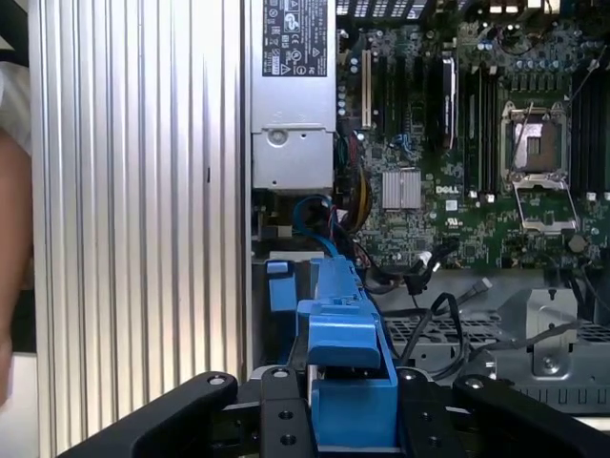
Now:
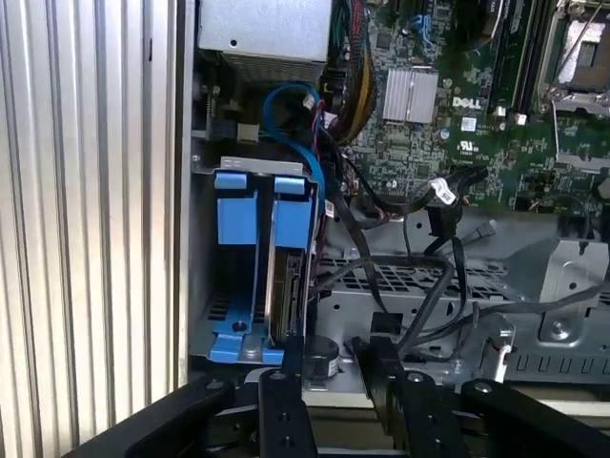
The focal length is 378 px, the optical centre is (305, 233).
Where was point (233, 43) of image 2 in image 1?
[274, 182]
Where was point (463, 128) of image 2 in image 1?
[447, 208]
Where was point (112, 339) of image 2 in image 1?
hidden
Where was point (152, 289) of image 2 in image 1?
[213, 357]
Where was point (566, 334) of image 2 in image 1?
[556, 368]
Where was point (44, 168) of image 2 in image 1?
[132, 266]
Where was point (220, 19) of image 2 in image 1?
[266, 170]
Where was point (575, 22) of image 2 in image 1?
[518, 125]
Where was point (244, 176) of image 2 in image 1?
[285, 263]
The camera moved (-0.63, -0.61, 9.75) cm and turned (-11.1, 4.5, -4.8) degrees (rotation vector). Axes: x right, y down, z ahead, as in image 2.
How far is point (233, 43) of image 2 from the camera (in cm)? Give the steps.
Match in image 1: (274, 182)
Lens distortion: small
With the camera's turn undone = (274, 182) rotated by (11.1, -4.5, 4.8) degrees = (249, 100)
Disparity in y = 100 - 43 = 57 px
Pixels from centre = 100 - 233 = -133 px
Depth = (focal length * move down - pixels from centre * move ahead) / disparity = (378 * (-0.61) - (-133) * 9.75) / 57 = (-230.58 - (-1296.75)) / 57 = 1066.17 / 57 = 18.7 cm
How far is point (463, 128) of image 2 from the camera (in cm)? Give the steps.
Match in image 1: (447, 208)
Lens distortion: small
With the camera's turn undone = (447, 208) rotated by (11.1, -4.5, 4.8) degrees = (422, 145)
Disparity in x = 422 - 463 = -41 px
Pixels from centre = 422 - 305 = 117 px
Depth = (focal length * move right - pixels from centre * move ahead) / disparity = (378 * (-0.63) - 117 * 9.75) / (-41) = (-238.14 - 1140.75) / (-41) = -1378.89 / (-41) = 33.6 cm
